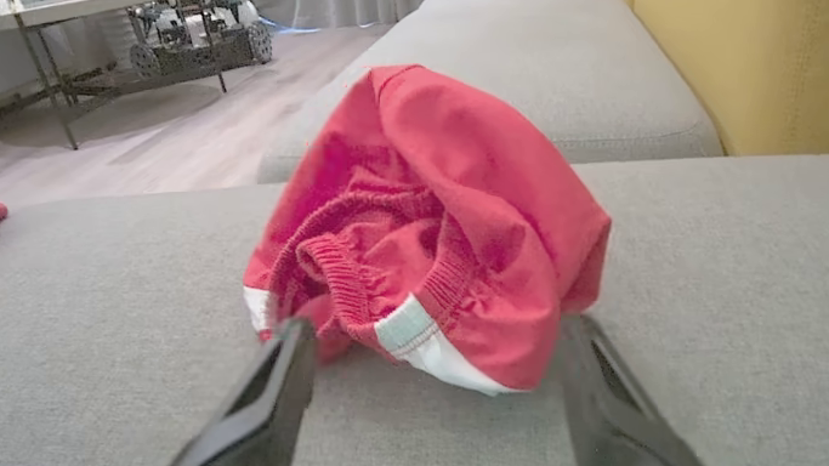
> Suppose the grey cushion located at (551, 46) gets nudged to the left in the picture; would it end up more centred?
yes
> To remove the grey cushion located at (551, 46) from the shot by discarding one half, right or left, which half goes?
right
